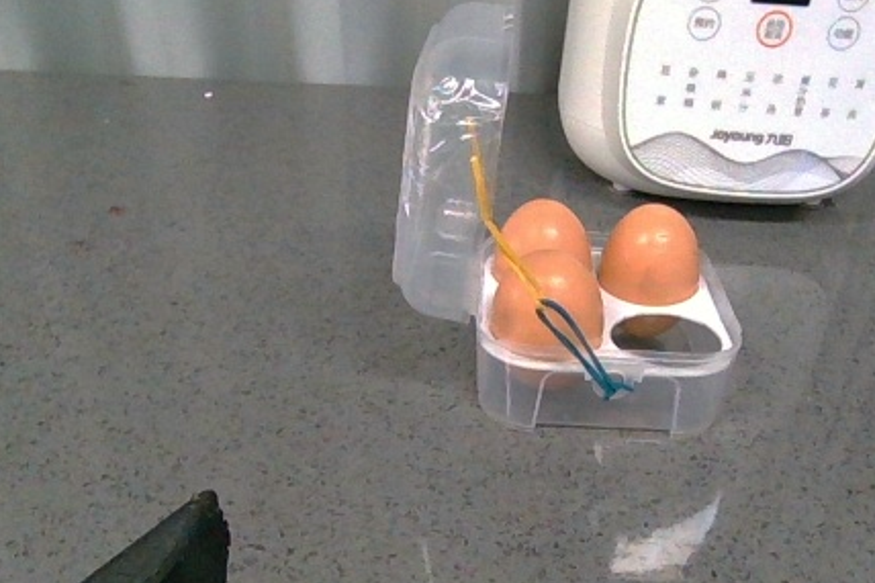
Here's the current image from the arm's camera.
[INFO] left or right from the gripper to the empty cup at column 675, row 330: Right.
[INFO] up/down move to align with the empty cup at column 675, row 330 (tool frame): Down: 86 mm.
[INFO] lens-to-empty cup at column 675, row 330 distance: 327 mm.
